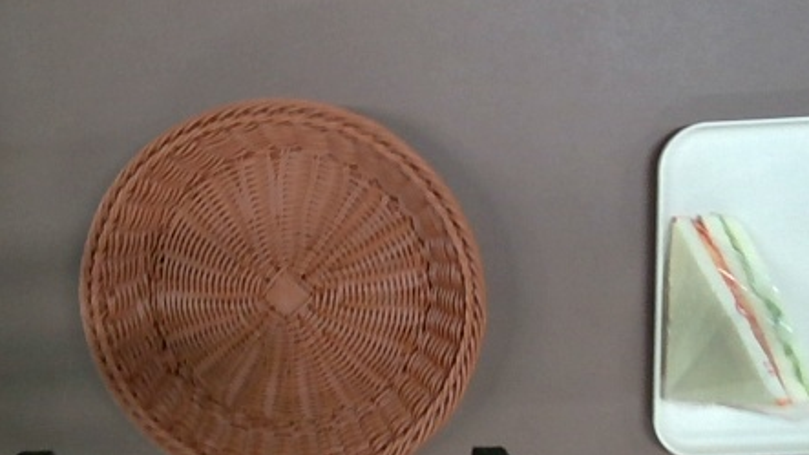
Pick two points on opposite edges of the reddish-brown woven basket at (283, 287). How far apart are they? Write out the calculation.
Physical span ≈ 29.0 cm
Edge pixels: (81, 296), (483, 296)
Span in the image = 483 - 81 = 402 px
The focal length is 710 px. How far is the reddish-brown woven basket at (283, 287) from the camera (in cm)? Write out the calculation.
Distance from the camera = focal length * physical span / span in the image = 710 * 29.0 / 402 = 51.2 cm
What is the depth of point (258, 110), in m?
0.486
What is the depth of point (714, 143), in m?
0.521
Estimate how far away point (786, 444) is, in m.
0.559
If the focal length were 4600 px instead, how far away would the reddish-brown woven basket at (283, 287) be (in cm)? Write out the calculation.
Distance from the camera = focal length * physical span / span in the image = 4600 * 29.0 / 402 = 331.8 cm
